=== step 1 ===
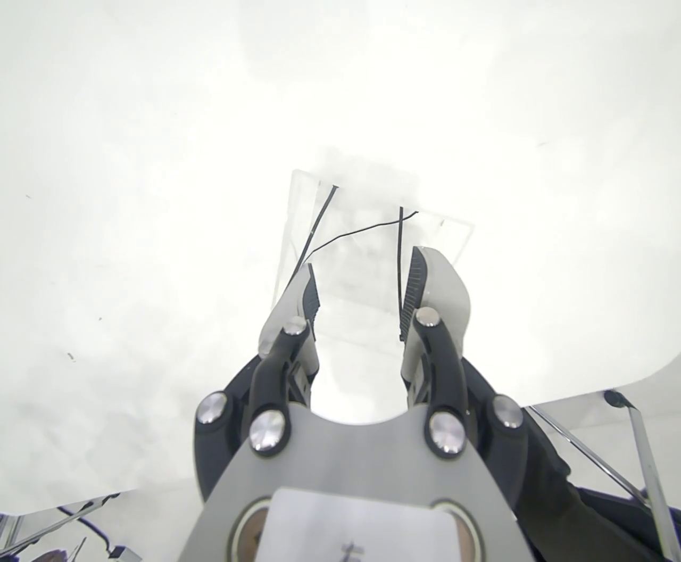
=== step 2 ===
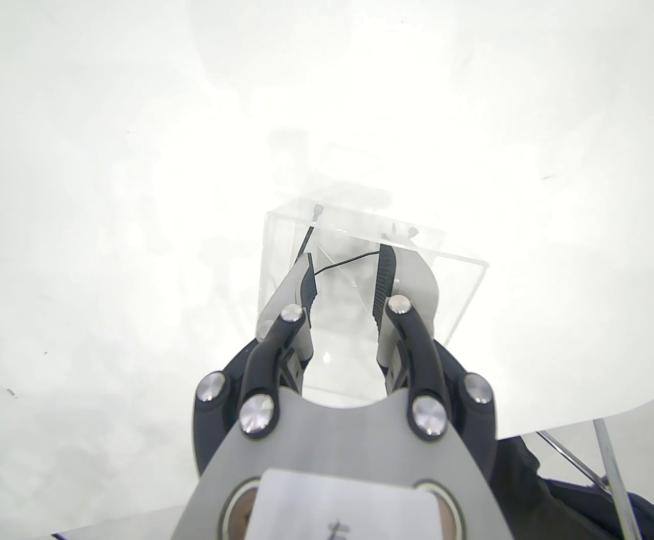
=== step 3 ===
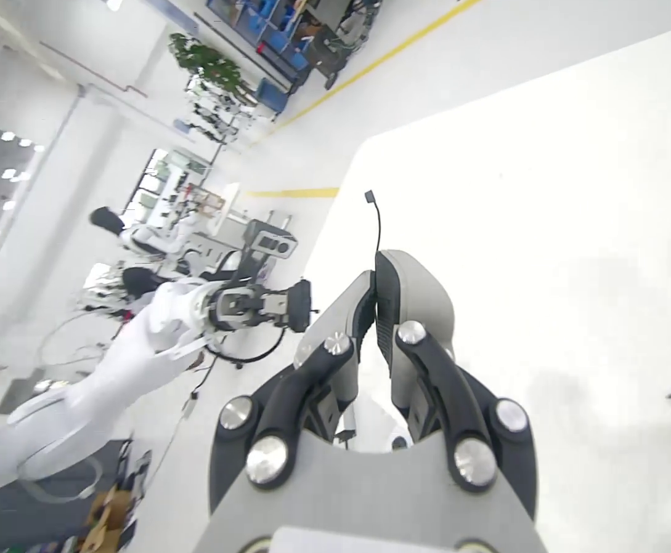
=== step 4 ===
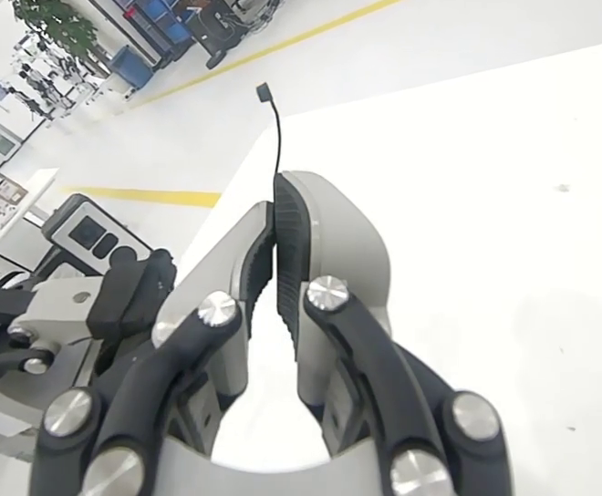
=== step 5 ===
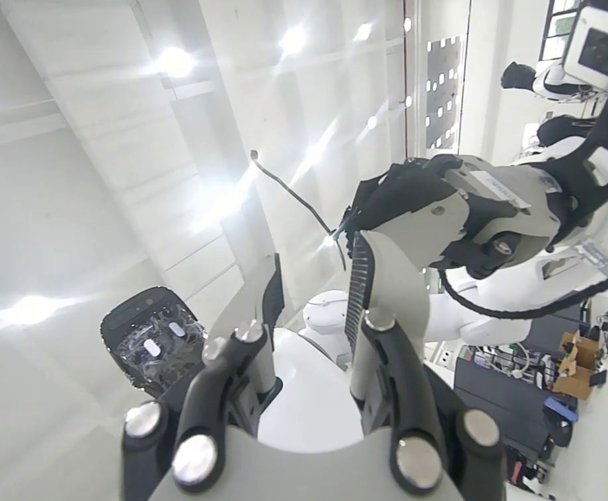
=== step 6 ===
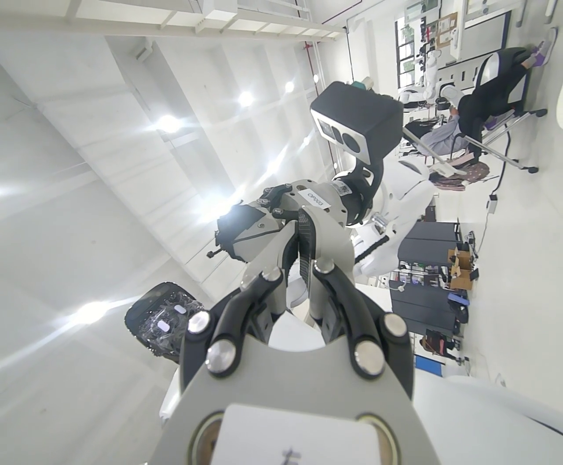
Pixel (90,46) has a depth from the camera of 315.6 cm.
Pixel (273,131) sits 560.6 cm from the camera.
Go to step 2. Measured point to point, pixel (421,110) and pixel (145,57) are 13.1 cm apart.
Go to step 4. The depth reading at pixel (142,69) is 481.2 cm.
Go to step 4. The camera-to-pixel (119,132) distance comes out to 439.0 cm.
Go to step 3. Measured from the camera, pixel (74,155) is 576.6 cm away.
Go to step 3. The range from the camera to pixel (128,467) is 421.3 cm.
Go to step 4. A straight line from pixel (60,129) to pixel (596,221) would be 651.7 cm long.
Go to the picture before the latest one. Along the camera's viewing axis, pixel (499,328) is 45.2 cm out.
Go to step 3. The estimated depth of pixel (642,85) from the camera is 26.4 cm.
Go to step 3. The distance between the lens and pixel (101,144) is 585.7 cm.
